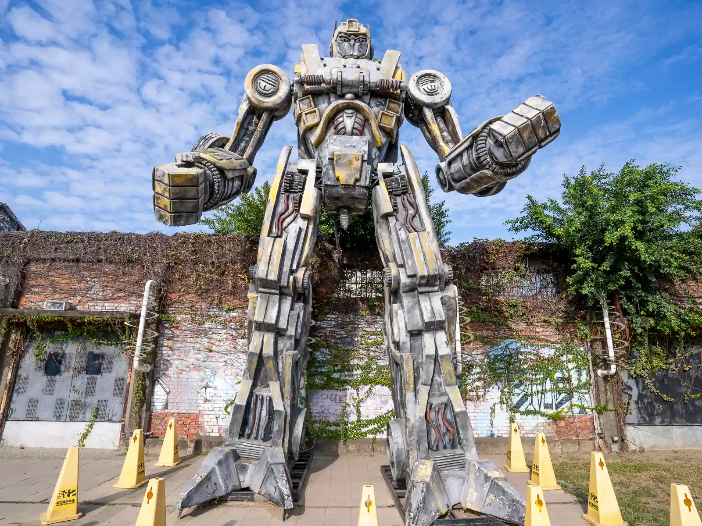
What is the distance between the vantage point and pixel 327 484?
437 centimetres

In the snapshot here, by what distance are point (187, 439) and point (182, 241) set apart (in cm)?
330

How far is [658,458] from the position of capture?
5852 millimetres

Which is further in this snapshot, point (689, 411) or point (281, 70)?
point (689, 411)

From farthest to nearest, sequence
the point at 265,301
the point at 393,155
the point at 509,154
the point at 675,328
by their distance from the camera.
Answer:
the point at 675,328
the point at 393,155
the point at 265,301
the point at 509,154

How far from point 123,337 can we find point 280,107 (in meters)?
4.63

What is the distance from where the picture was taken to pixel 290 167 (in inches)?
177

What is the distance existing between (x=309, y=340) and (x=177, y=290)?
9.98 feet

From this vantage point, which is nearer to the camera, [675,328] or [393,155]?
[393,155]

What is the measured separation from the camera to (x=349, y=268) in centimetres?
689

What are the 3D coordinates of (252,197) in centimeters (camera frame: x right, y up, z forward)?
(-284, 191, 1130)

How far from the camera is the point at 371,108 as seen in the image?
4.48m

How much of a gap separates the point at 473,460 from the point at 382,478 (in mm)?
1591

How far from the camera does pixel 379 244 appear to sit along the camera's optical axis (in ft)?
14.2

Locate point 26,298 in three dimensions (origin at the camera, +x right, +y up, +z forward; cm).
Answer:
(-562, -62, 676)

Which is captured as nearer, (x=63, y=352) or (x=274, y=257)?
(x=274, y=257)

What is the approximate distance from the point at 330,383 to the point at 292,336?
260 cm

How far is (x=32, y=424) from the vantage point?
6.29 m

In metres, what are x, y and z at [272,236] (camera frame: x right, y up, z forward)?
(-0.84, 0.29, 4.20)

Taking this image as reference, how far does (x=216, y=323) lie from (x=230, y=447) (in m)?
3.28

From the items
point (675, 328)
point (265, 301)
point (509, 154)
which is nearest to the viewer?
point (509, 154)

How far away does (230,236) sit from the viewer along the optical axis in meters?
7.05

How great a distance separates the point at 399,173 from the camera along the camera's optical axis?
4410 millimetres
